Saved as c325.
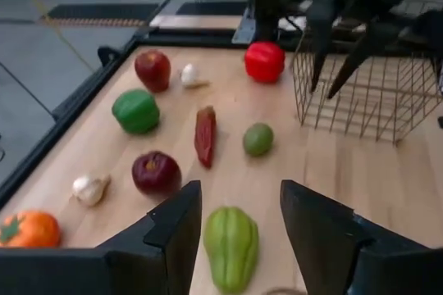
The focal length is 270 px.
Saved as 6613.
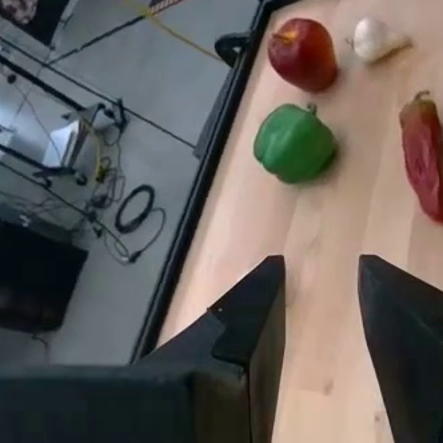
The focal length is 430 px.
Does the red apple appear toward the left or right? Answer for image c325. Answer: Left.
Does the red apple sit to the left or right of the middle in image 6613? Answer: Right.
